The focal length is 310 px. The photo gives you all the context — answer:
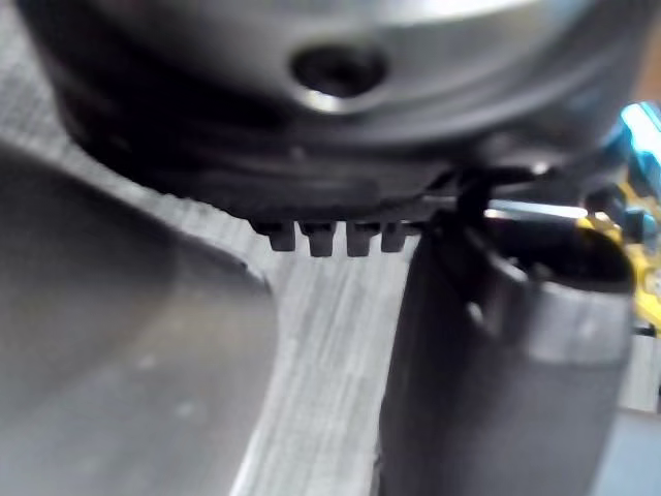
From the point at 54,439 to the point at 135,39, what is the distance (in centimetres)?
13.6

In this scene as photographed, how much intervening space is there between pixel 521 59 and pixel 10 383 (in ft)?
0.510

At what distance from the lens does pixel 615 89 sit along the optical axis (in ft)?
0.167

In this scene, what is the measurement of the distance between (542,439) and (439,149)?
50 millimetres

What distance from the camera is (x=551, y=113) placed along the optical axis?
48 millimetres

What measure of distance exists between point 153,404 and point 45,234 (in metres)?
0.083

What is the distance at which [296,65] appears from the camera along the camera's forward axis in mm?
41

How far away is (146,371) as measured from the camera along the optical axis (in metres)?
0.139

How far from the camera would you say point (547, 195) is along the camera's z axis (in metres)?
0.052

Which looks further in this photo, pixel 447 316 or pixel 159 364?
pixel 159 364

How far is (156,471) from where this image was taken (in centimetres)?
14.1

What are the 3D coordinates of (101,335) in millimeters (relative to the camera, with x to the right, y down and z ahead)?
(-97, 28, 123)

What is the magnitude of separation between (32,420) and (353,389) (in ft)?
2.385

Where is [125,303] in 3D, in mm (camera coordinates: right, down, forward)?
(-93, 16, 130)

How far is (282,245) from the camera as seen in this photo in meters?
0.121

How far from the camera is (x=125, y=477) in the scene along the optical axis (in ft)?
0.424

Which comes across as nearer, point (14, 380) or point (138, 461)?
point (14, 380)

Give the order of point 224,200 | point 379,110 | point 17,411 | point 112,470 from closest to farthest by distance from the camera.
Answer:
point 379,110
point 224,200
point 17,411
point 112,470

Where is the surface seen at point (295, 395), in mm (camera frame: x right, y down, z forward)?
(-114, 303, 720)

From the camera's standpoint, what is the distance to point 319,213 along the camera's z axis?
0.070m

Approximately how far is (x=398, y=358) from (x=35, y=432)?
0.126 m

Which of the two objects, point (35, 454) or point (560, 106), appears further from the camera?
point (35, 454)

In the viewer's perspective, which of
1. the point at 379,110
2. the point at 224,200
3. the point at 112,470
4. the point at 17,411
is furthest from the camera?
the point at 112,470
